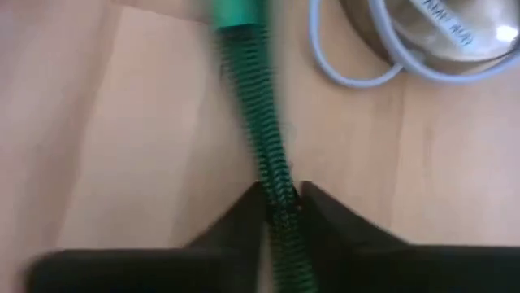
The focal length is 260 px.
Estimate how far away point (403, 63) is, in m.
0.105
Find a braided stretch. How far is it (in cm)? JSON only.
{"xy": [272, 176], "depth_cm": 9.2}
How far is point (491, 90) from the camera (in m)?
0.121
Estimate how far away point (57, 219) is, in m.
0.093
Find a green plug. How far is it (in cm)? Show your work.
Location: (234, 12)
Endpoints: (213, 14), (263, 14)
Apparent size = 263 - 213 = 50 px
Physical size ≈ 1.9 cm
Distance = focal length * physical size / apparent size = 260 * 1.9 / 50 = 9.9 cm
